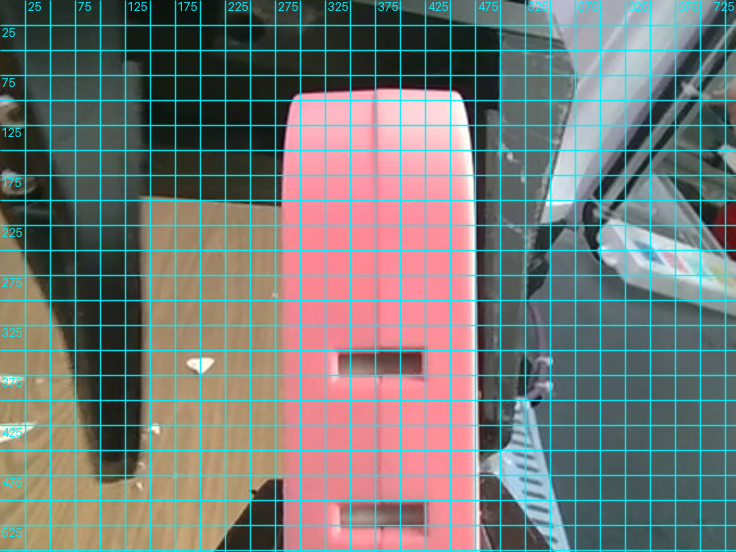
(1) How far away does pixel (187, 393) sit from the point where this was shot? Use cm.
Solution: 45.1
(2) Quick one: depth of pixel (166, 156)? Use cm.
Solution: 16.7
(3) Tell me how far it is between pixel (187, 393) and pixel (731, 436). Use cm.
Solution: 50.7
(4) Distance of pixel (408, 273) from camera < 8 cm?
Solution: yep
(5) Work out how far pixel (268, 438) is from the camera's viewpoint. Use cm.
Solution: 45.2
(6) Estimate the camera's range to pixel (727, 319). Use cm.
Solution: 90.2
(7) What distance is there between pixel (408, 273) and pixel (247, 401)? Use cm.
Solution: 42.0
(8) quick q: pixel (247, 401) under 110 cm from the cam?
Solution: yep
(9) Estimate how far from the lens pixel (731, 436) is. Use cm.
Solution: 69.4
